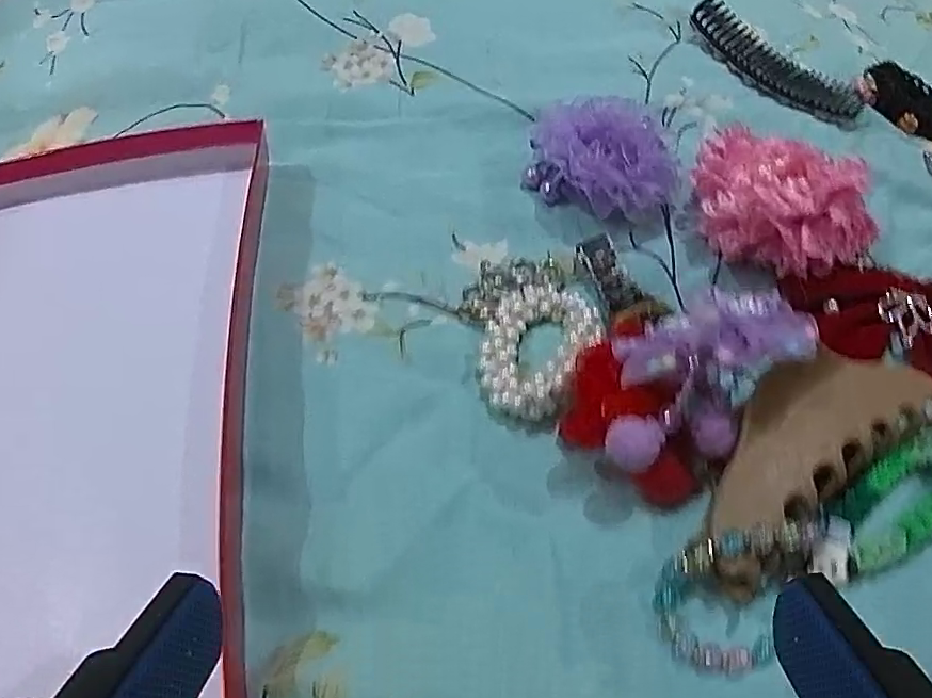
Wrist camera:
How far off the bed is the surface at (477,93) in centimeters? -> 1.7
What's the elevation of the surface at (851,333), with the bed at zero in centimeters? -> 3.6
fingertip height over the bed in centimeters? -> 8.8
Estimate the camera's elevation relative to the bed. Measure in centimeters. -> 21.5
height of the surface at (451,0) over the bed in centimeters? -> 4.1
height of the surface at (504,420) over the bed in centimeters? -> 0.0
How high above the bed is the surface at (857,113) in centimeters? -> 5.6
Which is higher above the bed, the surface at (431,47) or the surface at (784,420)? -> surface at (784,420)
